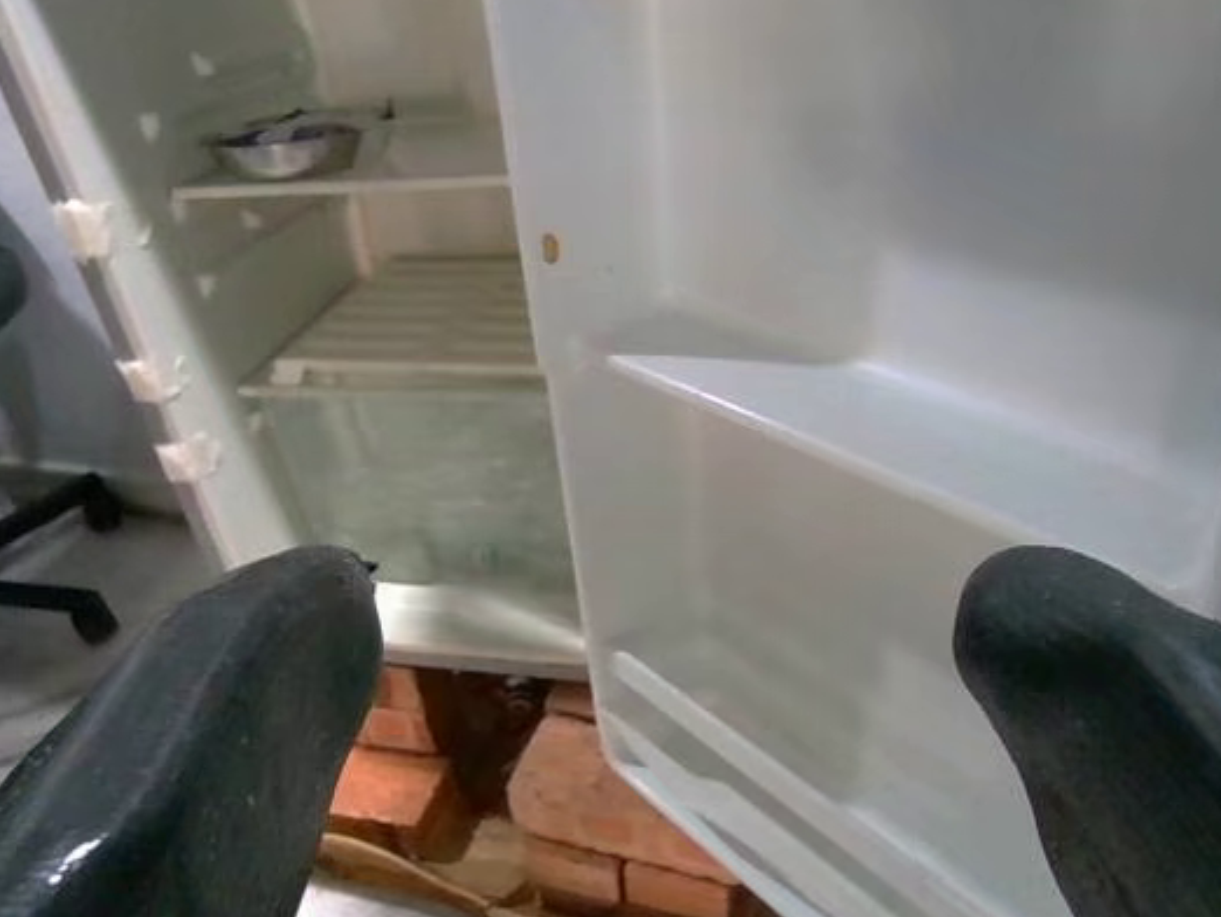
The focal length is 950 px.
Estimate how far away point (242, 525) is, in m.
0.892
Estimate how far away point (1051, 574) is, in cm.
9.1
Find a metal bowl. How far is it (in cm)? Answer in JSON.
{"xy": [316, 150], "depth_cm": 73.2}
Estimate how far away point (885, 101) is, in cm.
38.0
